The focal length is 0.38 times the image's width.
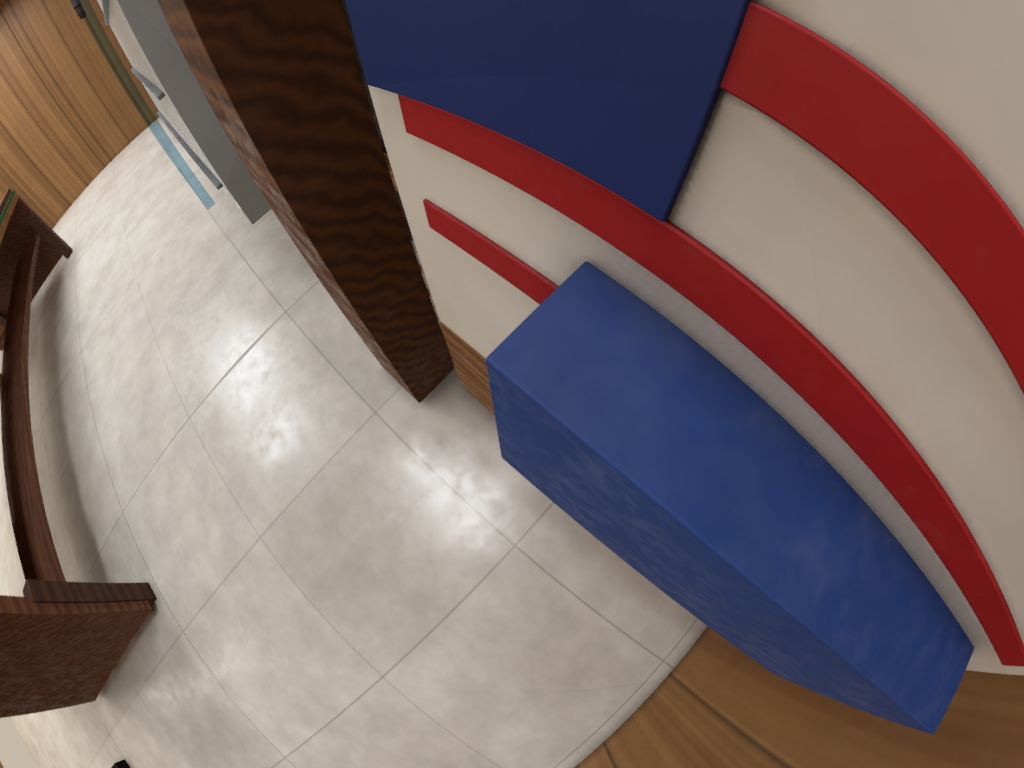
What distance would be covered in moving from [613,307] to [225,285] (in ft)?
6.025

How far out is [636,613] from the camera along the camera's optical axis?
98.1 centimetres

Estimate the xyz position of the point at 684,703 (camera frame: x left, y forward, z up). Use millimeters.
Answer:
(-456, 724, -844)

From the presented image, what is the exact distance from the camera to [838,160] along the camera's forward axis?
88mm

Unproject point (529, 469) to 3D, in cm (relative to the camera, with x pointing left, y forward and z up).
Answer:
(-2.0, 43.3, -9.6)

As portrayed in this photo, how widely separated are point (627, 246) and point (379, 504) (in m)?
1.099

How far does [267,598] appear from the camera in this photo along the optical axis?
97.6 cm

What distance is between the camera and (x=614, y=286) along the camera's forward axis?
246mm

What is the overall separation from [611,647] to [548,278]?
1101mm

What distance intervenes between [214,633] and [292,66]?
5.273 feet

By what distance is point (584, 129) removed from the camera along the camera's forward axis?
162 mm

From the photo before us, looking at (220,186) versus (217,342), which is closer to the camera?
(220,186)

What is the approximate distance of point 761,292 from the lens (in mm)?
164

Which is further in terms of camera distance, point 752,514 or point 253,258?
point 253,258

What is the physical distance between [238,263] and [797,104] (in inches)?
78.08

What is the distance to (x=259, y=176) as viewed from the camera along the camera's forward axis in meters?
0.431

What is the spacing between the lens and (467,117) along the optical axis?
8.15 inches

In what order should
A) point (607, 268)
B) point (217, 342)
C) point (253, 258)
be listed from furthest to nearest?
1. point (253, 258)
2. point (217, 342)
3. point (607, 268)

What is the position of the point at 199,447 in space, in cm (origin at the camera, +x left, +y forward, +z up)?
(118.9, 115.0, -24.2)

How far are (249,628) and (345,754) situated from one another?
0.533 metres

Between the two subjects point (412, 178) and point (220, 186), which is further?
point (220, 186)

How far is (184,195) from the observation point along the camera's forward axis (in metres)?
1.701

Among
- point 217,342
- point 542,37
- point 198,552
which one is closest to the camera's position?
point 542,37
